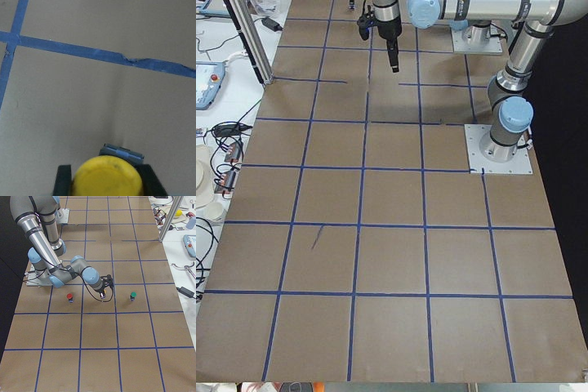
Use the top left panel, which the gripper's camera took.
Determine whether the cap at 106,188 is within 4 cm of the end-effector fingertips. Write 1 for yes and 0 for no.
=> 1
